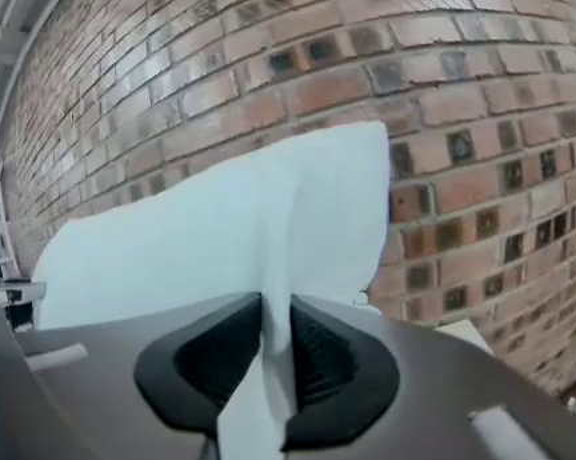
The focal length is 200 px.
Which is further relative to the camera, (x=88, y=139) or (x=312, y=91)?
(x=88, y=139)

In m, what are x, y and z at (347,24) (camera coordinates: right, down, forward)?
(0.094, -0.290, 0.196)

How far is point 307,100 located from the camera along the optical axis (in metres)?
0.244

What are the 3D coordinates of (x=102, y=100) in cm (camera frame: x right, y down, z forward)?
(-45.0, -29.5, 30.6)

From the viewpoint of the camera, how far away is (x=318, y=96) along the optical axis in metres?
0.240

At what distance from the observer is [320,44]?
21.4 cm

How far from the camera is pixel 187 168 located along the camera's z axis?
12.14 inches

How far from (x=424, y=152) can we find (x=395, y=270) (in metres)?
0.174

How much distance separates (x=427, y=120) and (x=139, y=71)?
1.747 feet

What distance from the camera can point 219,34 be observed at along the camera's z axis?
228 millimetres

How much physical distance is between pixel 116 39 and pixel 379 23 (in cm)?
58.5

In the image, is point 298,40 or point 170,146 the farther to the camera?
point 170,146

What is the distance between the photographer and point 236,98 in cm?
25.9

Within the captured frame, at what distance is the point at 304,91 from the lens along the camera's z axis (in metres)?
0.240

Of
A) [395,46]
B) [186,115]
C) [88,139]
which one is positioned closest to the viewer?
[395,46]

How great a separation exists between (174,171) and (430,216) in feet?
1.376

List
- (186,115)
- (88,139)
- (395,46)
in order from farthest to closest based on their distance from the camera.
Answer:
(88,139) → (186,115) → (395,46)

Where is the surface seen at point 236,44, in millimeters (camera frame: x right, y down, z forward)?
(-79, -291, 231)

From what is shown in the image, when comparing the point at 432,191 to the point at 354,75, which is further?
the point at 432,191

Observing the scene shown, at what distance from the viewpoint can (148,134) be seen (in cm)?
30.4

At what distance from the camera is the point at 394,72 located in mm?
209

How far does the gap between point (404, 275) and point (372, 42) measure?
1.137ft

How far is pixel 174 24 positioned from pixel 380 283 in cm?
60.1
